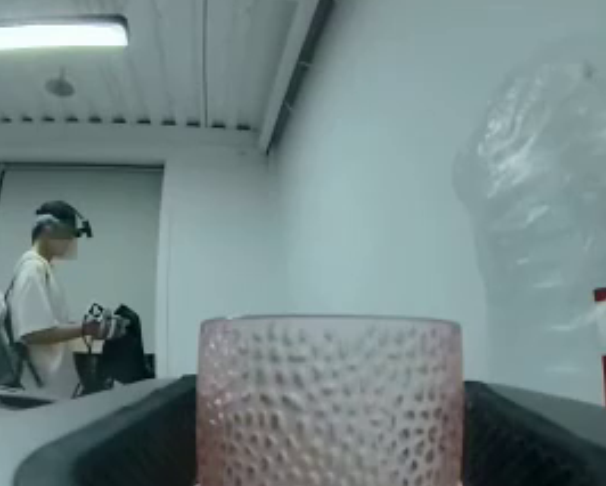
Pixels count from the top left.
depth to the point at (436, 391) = 0.07 m
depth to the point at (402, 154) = 0.96 m
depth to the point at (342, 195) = 1.41 m
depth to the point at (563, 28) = 0.41 m
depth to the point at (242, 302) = 2.72 m
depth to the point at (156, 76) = 2.40 m
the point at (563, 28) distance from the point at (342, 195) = 1.04 m
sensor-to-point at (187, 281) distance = 2.72 m
